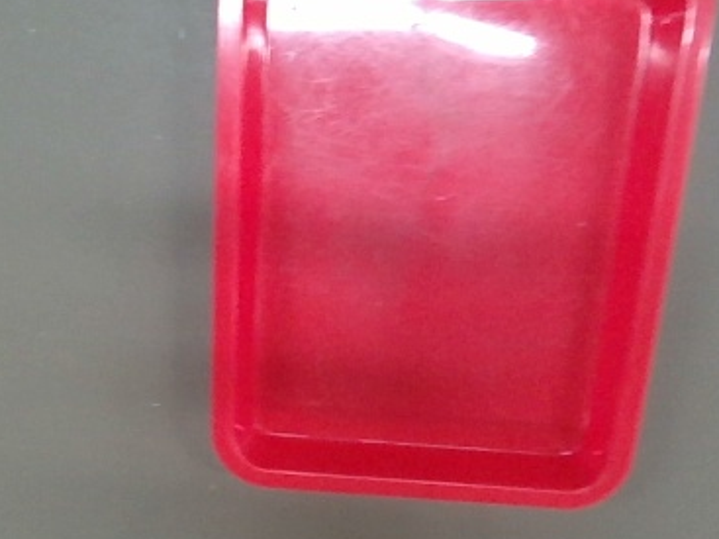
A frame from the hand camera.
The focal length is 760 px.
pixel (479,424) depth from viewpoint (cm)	50.2
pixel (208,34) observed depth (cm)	45.0
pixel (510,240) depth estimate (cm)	47.6
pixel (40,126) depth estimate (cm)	46.1
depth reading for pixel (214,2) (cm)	44.6
